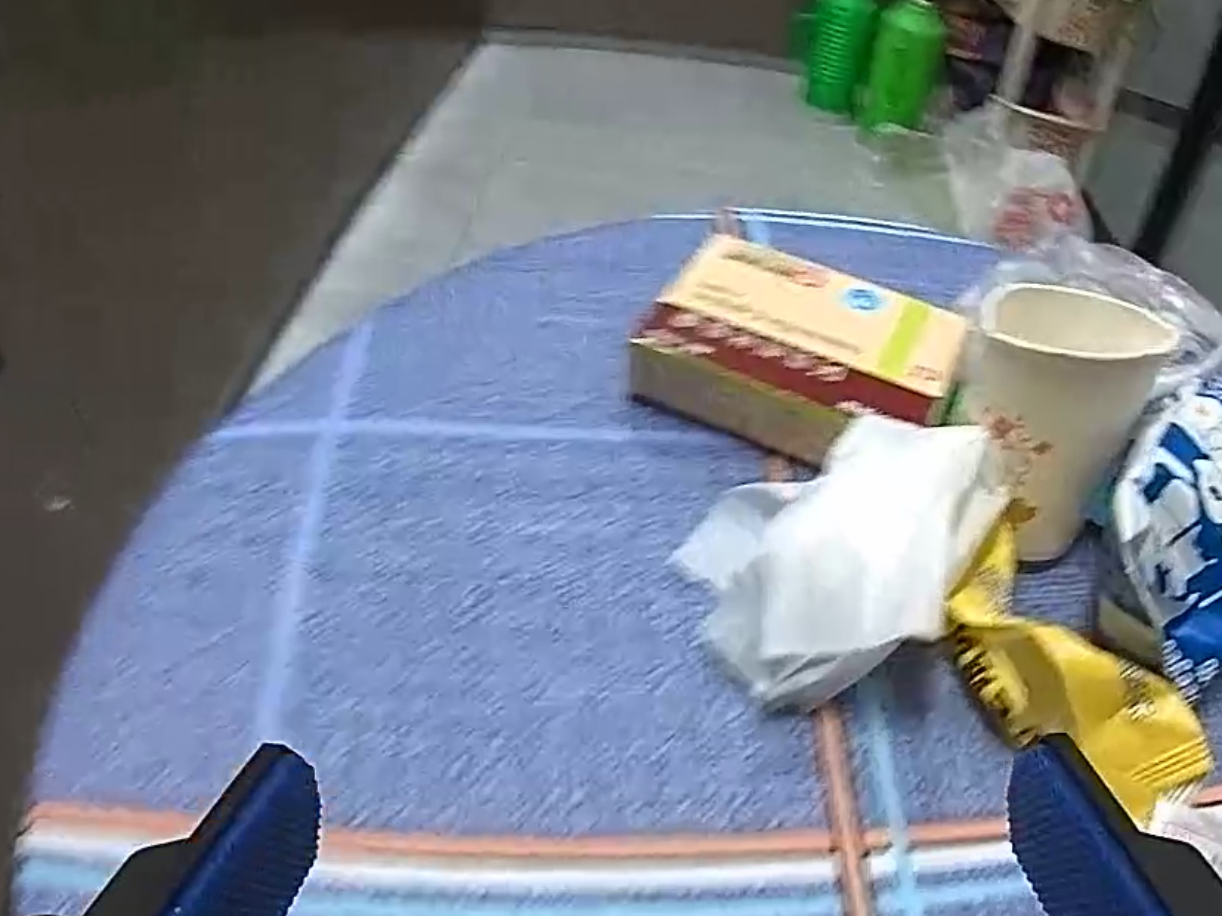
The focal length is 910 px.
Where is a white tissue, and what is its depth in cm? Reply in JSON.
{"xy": [829, 569], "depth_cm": 24.5}
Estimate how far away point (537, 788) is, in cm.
23.9
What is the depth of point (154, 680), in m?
0.239
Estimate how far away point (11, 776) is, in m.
0.636
